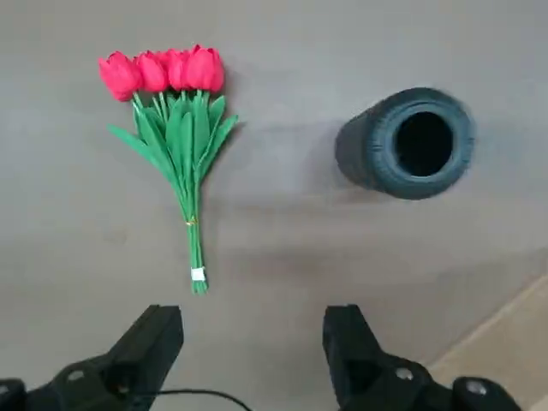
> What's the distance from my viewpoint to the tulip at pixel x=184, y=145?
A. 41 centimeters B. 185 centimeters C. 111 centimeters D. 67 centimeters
A.
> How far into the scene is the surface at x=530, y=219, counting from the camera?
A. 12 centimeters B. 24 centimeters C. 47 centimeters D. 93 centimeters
C.
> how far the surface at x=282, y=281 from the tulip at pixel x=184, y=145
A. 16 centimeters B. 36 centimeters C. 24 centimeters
C.
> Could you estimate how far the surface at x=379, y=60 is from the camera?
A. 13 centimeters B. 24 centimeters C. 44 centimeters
C.
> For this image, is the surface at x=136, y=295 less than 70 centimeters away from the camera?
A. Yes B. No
A.
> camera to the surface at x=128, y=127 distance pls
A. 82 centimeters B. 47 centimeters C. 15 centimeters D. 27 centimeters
B.
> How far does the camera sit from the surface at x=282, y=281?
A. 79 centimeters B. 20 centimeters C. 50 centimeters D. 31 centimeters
C.
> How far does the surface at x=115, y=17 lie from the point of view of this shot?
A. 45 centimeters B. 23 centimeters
A.
